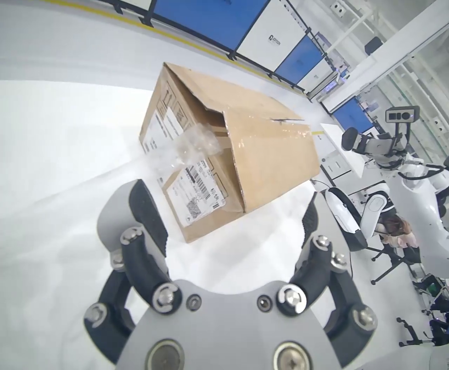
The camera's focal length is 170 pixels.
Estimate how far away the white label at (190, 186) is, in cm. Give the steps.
True size ≈ 7.3 cm
Opposite edges: (182, 170), (205, 215)
Size in the image = √((205 − 182)² + (215 − 170)²) = 51 px
Distance from the camera = focal length × true size ÷ size in the image = 170 × 7.3 ÷ 51 = 24.3 cm
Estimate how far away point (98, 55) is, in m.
1.12
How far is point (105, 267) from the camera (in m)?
0.21
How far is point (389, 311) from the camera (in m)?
2.06
